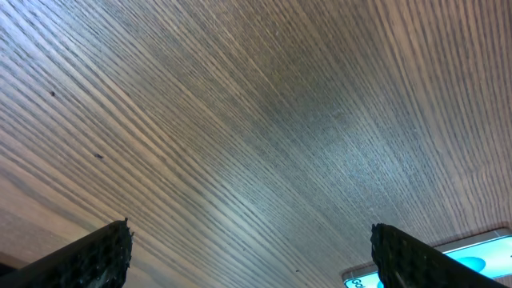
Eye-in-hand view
Question: From the gripper's perspective, how far above or below its aim is the phone at (482, 251)? I need it in metres. No need to be exact.
Answer: down 0.11 m

Question: How far must I translate sideways so my jaws align with the phone at (482, 251)? I need it in metres. No need to be exact.
Answer: right 0.20 m

